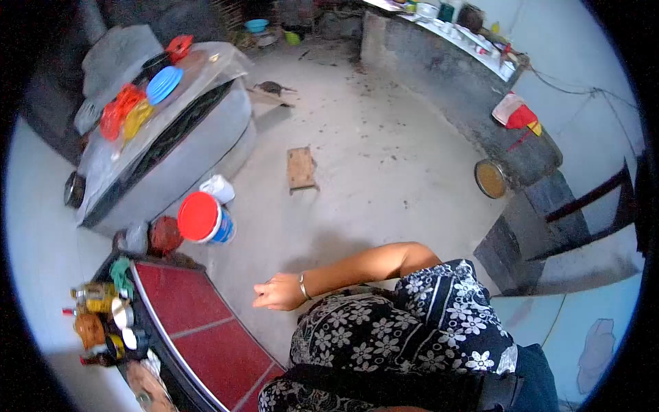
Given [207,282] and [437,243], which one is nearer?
[207,282]

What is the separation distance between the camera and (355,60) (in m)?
1.89

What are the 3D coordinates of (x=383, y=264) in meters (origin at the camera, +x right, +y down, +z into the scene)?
(0.097, 0.106, 0.350)

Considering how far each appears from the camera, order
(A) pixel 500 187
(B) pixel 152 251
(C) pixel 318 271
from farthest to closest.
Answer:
(A) pixel 500 187 → (B) pixel 152 251 → (C) pixel 318 271

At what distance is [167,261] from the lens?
1151 millimetres

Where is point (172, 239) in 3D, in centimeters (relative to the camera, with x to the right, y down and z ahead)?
(-108.4, 24.9, 115.8)

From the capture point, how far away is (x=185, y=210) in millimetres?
1193

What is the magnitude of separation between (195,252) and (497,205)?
96.32 inches

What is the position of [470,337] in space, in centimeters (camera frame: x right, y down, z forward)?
(12.3, 11.6, 12.3)

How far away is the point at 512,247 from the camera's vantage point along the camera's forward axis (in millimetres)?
1377

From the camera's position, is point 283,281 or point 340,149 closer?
point 283,281

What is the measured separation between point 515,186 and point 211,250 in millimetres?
2606

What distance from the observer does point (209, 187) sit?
4.121ft

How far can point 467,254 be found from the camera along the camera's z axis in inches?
52.00

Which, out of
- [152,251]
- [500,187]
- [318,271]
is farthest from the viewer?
[500,187]

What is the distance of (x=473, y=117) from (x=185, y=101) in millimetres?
2106

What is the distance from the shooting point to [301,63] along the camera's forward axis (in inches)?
75.25

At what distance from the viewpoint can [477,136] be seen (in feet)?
4.76

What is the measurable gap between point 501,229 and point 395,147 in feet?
4.03

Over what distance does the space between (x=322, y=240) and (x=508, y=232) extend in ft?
5.56

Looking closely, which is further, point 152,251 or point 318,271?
point 152,251

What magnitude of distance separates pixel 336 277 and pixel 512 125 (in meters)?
1.88

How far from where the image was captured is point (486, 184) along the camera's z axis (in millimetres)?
1449
